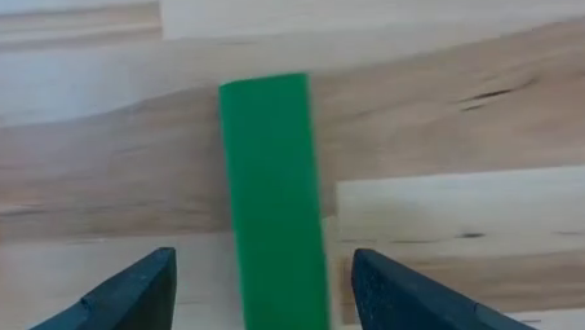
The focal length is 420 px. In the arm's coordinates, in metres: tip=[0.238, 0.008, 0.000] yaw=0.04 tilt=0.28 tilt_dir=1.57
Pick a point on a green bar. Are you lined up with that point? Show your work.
Green bar: at (269, 212)
Going straight down, the gripper lands at: (272, 269)
Offset right in the image: about 0.000 m
Offset up in the image: about 0.015 m
Image right, in the arm's axes = (cos(yaw), sin(yaw)) = (cos(0.04), sin(0.04)) = (0.999, 0.040)
Image up, in the arm's axes = (-sin(yaw), cos(yaw)) = (-0.040, 0.999)
Move = offset right * image right + offset up * image up = 0.000 * (0.999, 0.040) + 0.015 * (-0.040, 0.999) = (-0.001, 0.015) m
Goal = tip + move = (0.238, 0.008) + (-0.001, 0.015) = (0.237, 0.023) m
Distance to move = sqrt((-0.001)^2 + 0.015^2) = 0.015 m
Lined up (within 0.02 m)? 0.015 < 0.02, so yes
